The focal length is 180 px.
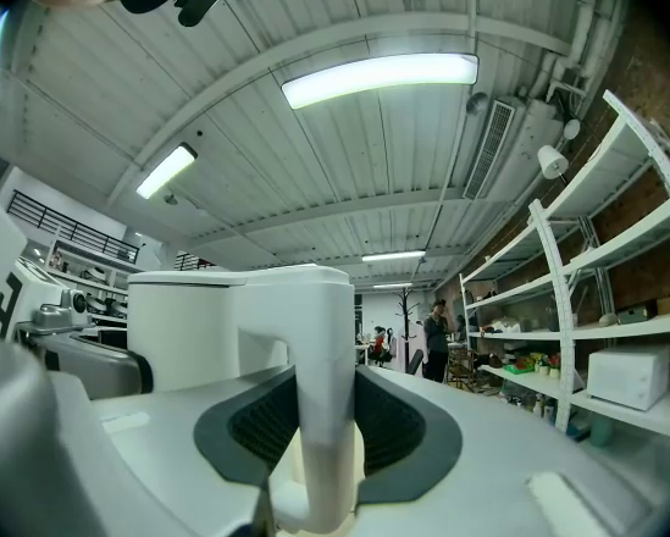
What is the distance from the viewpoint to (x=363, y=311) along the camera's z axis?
503.3cm

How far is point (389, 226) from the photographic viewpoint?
325.8 cm

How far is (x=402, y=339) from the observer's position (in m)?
2.471

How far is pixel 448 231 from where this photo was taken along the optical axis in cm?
329.5

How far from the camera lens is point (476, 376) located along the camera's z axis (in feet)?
7.115

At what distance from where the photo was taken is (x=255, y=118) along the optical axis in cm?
142.4

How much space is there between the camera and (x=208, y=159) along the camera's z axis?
1775 mm

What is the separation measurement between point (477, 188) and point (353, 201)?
63.81 inches

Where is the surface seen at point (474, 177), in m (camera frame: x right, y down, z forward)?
(1.553, -1.035, 1.696)

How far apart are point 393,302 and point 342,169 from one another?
12.478 ft

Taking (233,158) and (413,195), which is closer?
(233,158)

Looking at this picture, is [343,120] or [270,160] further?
[270,160]

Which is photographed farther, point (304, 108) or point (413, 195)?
point (413, 195)

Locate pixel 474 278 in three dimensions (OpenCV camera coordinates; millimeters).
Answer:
(2198, 139, 2534)

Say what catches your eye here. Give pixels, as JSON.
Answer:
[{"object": "handle", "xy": [325, 388]}]

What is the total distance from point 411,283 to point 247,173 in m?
4.548

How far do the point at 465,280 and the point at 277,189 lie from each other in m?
3.163

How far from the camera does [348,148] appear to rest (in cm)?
181.1
